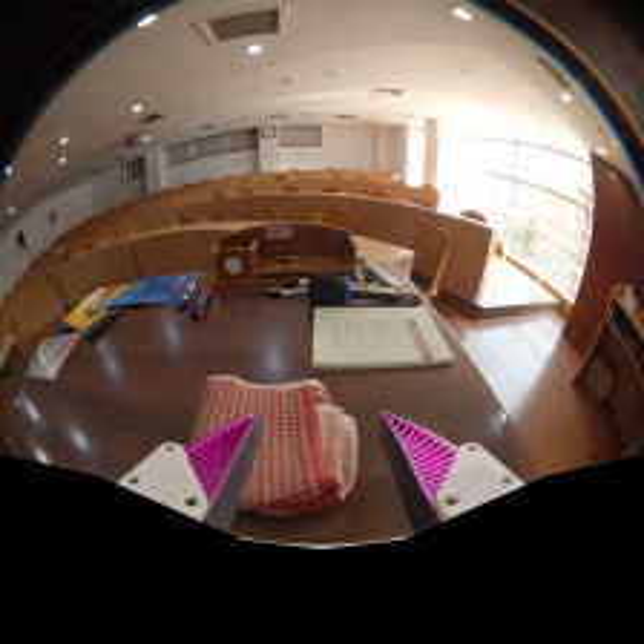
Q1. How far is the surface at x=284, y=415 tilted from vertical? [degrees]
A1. approx. 87°

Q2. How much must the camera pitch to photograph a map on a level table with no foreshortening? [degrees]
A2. approx. 55°

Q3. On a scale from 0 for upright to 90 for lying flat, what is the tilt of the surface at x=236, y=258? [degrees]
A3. approx. 12°

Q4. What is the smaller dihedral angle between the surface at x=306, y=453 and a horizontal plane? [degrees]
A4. approx. 41°

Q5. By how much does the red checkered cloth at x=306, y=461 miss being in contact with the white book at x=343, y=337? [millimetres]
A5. approx. 61mm

